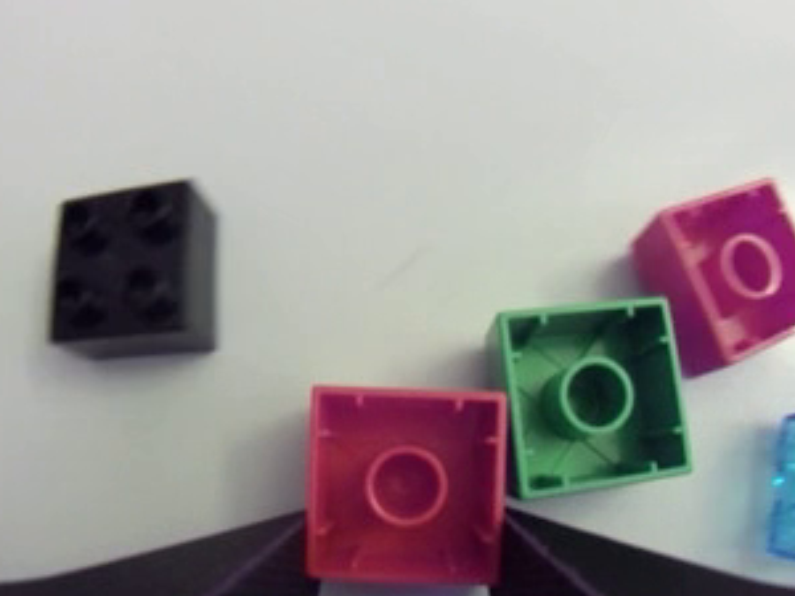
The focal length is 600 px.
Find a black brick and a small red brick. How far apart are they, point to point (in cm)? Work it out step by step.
Black brick: pixel (139, 271), depth ≈ 10.4 cm
Small red brick: pixel (406, 486), depth ≈ 10.3 cm
Offset in the image plane ≈ 6.3 cm
Depth offset = 10.4 - 10.3 = 0.1 cm
Distance = √(offset in the image plane² + depth offset²) = √(6.3² + 0.1²) = 6.3 cm
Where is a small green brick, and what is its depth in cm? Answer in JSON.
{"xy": [592, 393], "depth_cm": 10.7}
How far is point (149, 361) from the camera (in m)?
0.122
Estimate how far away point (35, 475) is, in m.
0.118
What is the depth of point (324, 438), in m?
0.102
